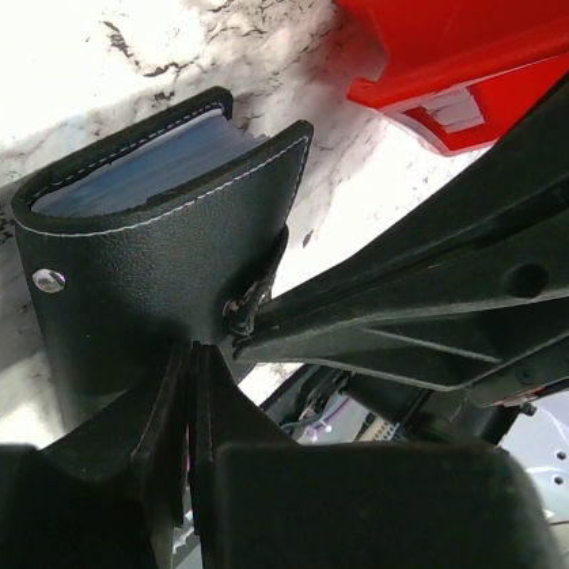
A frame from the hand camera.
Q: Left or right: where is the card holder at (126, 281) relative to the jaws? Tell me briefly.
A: Measured against the claw, the card holder lies left.
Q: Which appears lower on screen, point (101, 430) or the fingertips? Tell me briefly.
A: In the photo, point (101, 430) appears lower than the fingertips.
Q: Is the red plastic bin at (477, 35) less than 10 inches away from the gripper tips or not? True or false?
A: True.
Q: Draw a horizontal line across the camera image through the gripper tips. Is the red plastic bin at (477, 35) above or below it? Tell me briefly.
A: In the camera image, the red plastic bin at (477, 35) is above the gripper tips.
